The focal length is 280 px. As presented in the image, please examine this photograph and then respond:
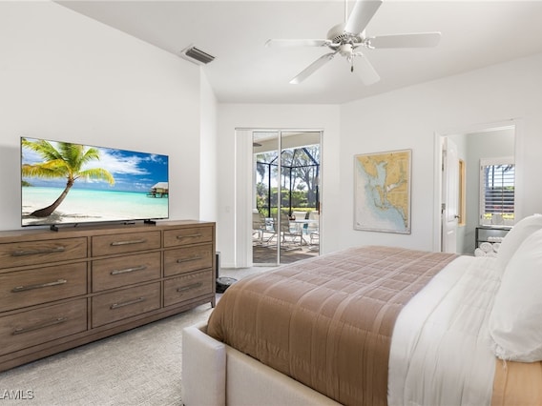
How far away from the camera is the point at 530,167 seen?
3216mm

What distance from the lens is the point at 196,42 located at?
118 inches

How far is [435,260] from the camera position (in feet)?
7.29

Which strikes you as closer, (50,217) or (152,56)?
(50,217)

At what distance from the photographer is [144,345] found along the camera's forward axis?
2300mm

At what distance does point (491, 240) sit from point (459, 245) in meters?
0.51

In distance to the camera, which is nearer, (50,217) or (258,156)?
(50,217)

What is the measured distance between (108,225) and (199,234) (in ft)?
2.69

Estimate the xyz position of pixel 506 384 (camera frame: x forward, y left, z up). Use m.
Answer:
(0.81, -0.68, -0.52)

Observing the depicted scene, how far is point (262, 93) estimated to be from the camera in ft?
14.5

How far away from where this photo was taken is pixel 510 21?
8.49 ft

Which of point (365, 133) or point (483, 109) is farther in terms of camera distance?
point (365, 133)

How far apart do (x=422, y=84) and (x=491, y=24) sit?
1.37 meters

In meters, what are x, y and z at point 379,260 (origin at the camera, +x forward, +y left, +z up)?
(2.15, -0.83, -0.44)

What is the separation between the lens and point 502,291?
3.80 ft

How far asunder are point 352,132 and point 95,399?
15.0 feet

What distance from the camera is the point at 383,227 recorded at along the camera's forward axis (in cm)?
441

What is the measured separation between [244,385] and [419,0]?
301 centimetres

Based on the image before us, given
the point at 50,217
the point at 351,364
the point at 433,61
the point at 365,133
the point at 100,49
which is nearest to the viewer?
the point at 351,364

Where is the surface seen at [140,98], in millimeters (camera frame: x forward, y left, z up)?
(3045, 1394, 1118)

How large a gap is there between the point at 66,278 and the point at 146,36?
2428 mm

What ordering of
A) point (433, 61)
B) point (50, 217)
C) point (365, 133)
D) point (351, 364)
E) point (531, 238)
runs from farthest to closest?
point (365, 133)
point (433, 61)
point (50, 217)
point (531, 238)
point (351, 364)

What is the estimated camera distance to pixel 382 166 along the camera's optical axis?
4.44 m
